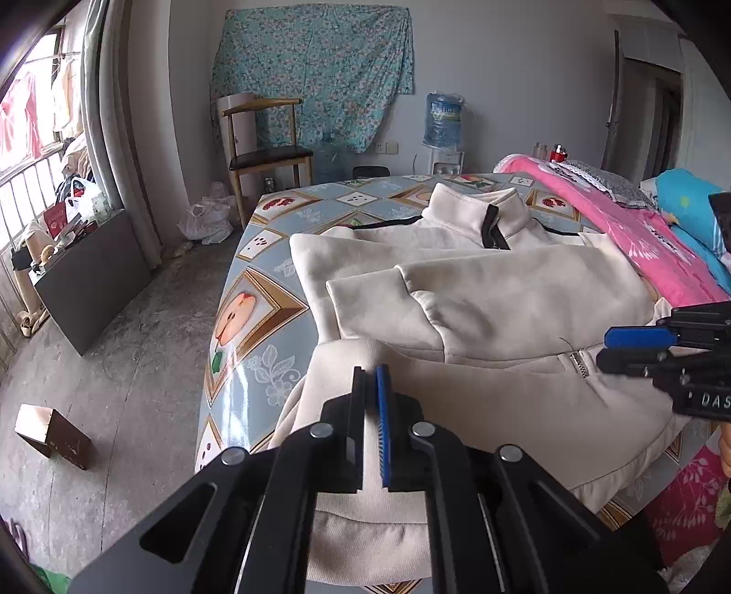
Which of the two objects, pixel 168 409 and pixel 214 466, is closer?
pixel 214 466

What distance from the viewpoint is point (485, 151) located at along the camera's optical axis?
5.864ft

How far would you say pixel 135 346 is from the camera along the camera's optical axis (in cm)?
79.7

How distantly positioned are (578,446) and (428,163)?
194.2 cm

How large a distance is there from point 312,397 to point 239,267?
26.5 centimetres

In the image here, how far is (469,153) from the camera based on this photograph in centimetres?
179.4

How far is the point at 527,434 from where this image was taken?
13.7 cm

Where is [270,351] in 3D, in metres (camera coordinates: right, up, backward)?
(-0.079, -0.037, -0.223)

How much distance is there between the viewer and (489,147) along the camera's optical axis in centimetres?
176.3

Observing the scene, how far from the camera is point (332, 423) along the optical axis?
9.2 centimetres

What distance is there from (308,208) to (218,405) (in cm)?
35.9

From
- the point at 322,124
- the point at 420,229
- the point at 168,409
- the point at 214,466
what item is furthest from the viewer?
the point at 322,124

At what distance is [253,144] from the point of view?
146.6 centimetres

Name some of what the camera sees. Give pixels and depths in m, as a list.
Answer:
- patterned table [256, 315]: 0.258 m
- cream jacket [494, 311]: 0.246 m

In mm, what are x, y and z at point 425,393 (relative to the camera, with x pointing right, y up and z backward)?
(33, -47, -148)

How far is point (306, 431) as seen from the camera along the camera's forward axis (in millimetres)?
80

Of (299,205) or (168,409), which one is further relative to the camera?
(168,409)

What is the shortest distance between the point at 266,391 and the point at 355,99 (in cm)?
195.1
